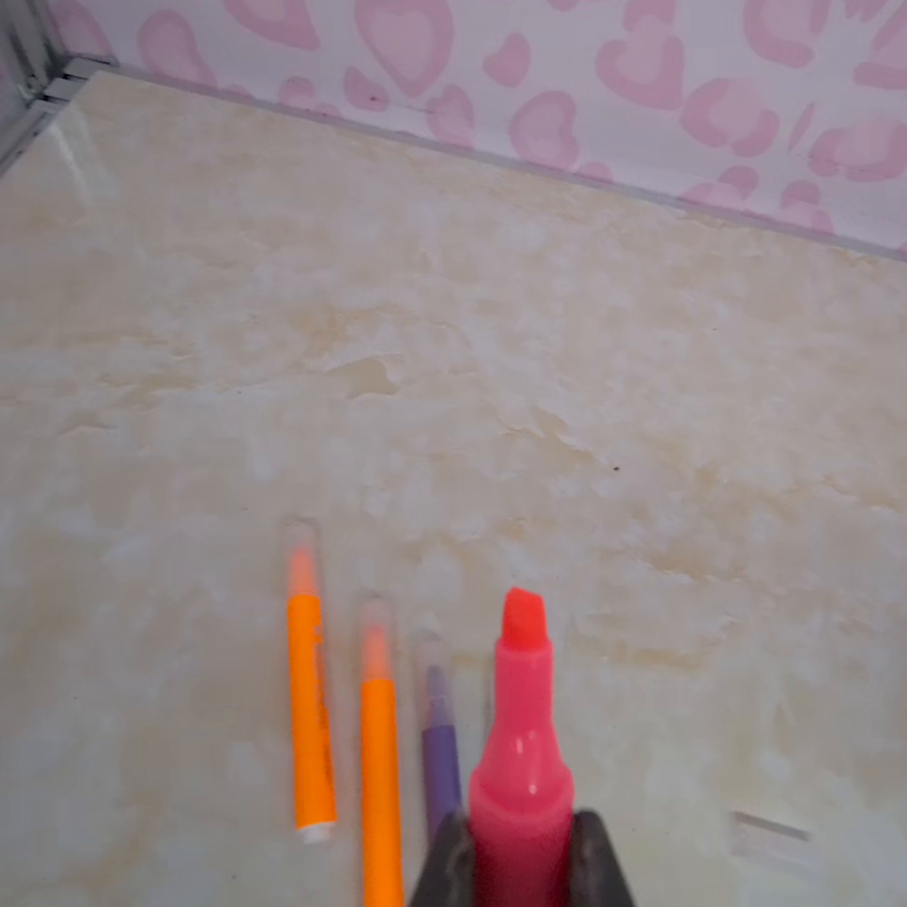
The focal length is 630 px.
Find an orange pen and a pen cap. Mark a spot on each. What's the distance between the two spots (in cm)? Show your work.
Orange pen: at (311, 745), depth ≈ 26.2 cm
Pen cap: at (430, 648), depth ≈ 29.9 cm
Gap in the image plane ≈ 5.3 cm
Depth gap = 29.9 - 26.2 = 3.7 cm
Distance = sqrt(gap in the image plane^2 + depth gap^2) = sqrt(5.3^2 + 3.7^2) = 6.5 cm
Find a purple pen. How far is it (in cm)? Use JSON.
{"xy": [442, 792], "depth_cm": 26.3}
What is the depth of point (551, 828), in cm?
8.2
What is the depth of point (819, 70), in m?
0.452
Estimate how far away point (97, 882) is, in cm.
24.1
